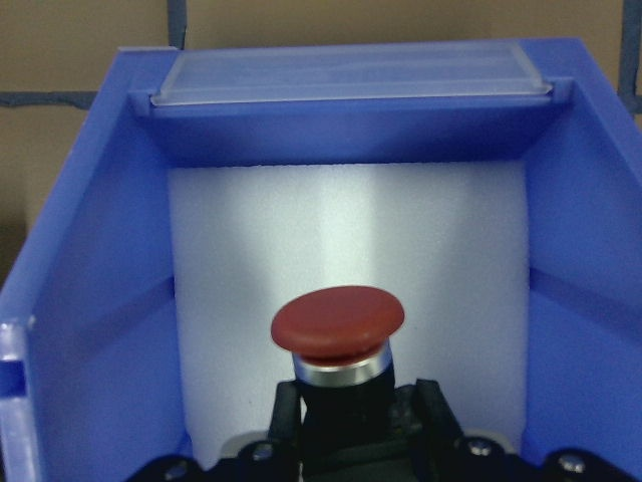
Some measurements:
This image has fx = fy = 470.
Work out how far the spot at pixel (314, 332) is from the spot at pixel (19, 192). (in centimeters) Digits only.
21
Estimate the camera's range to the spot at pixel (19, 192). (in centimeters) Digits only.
26
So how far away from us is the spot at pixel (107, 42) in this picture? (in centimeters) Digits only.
25
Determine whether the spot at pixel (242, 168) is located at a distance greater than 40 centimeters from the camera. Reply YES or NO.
NO
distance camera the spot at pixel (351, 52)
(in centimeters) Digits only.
20
